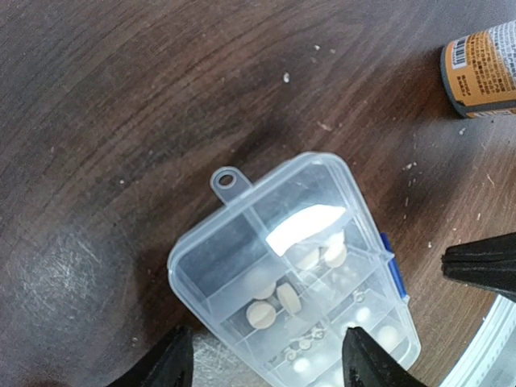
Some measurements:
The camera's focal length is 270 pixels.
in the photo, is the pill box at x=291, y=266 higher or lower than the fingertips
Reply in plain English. In the photo, the pill box at x=291, y=266 appears higher than the fingertips.
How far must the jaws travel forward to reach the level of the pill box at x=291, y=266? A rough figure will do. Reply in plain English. Only counting the approach direction, the pill box at x=291, y=266 is forward of the fingertip plane by 0.02 m.
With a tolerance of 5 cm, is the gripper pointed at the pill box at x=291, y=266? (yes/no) yes
